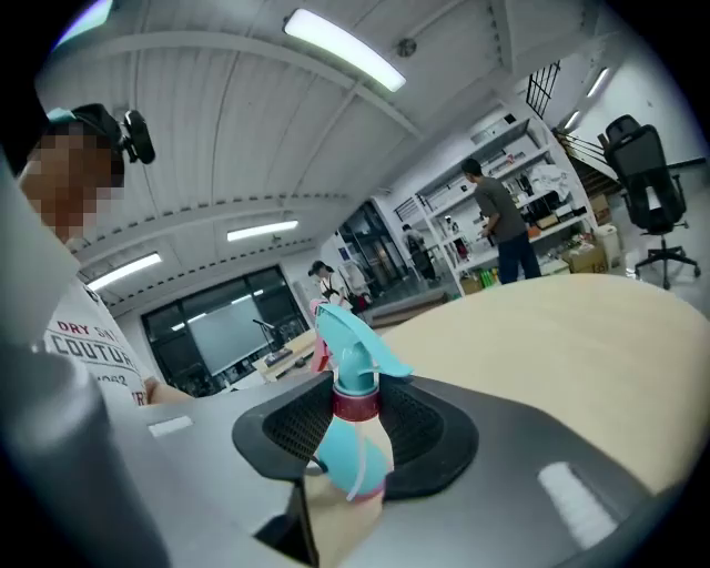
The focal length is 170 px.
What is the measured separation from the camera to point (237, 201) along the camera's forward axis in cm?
195.6

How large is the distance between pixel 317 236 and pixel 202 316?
11.659 feet

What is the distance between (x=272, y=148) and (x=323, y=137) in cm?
64.6

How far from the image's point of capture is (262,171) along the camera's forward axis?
5.690 ft

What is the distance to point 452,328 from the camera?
505 millimetres

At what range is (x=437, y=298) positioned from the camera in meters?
2.850

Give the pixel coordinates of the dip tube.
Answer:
(358, 460)

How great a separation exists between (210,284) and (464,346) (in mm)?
4509

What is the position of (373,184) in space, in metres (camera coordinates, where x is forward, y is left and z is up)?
(2.978, -0.345, 2.057)

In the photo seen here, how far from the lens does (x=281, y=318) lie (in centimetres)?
409.9

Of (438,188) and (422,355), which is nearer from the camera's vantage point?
(422,355)

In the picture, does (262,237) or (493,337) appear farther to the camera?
(262,237)

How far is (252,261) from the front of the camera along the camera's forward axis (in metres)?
3.685

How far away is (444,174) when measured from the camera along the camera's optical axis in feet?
6.072

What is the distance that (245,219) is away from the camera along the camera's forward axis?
94.70 inches

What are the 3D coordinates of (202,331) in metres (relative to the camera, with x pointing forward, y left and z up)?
(2.881, 3.376, -0.923)

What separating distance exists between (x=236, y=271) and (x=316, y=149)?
10.342ft
